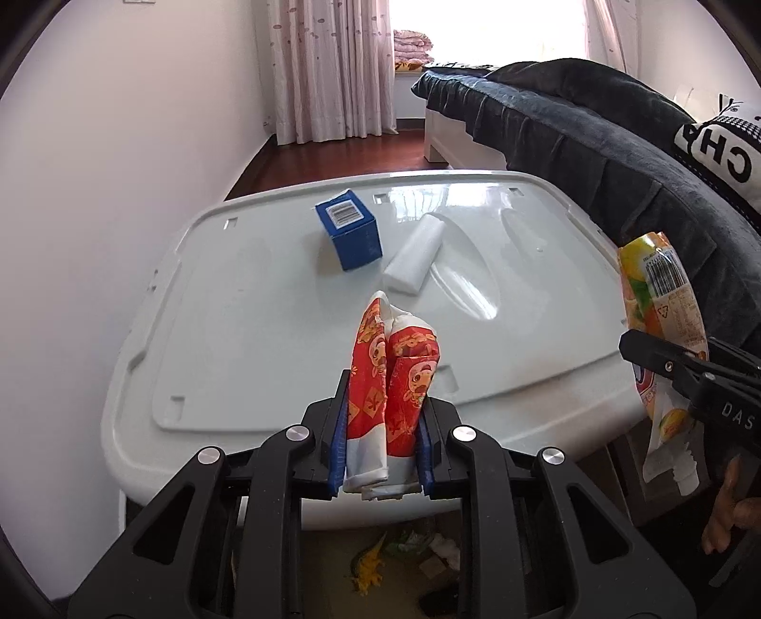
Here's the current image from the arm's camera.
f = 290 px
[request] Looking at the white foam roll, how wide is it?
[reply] About 0.034 m.
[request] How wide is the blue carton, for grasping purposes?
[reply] About 0.047 m.
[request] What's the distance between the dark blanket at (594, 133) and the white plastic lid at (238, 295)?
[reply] About 0.582 m.
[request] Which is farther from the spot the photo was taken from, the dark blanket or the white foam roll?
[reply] The dark blanket.
